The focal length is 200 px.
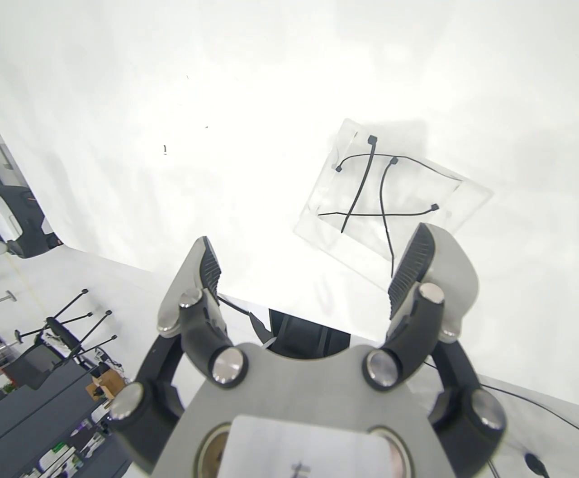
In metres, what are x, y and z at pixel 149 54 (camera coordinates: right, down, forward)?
(-0.163, -0.175, 0.209)

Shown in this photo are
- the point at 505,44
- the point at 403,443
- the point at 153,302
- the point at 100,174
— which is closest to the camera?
the point at 403,443

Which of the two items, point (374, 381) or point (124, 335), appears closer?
point (374, 381)

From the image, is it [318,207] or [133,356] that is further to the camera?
[133,356]

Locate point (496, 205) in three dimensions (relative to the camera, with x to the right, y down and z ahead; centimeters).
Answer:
(13.7, -1.3, 14.5)

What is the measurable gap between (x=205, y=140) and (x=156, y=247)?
0.23 metres

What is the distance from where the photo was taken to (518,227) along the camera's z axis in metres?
0.14

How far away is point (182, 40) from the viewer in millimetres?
189

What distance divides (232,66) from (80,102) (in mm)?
268

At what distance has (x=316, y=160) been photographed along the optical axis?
18.3cm

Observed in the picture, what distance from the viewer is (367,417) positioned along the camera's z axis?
0.162 feet

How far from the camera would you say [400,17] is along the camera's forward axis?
0.13 m

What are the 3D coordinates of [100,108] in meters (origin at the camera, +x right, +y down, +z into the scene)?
(-0.274, -0.153, 0.268)

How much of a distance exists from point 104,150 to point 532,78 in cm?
46.7

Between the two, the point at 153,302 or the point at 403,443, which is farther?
the point at 153,302

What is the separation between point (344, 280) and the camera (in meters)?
0.22

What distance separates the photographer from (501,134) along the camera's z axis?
130 mm

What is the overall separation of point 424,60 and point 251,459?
199 millimetres

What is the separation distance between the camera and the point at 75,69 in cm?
25.9

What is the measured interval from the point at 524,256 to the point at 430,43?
0.16 metres

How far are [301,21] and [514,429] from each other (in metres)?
1.88

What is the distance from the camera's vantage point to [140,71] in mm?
221

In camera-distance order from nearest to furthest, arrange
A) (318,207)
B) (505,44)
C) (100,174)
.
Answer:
(505,44) → (318,207) → (100,174)
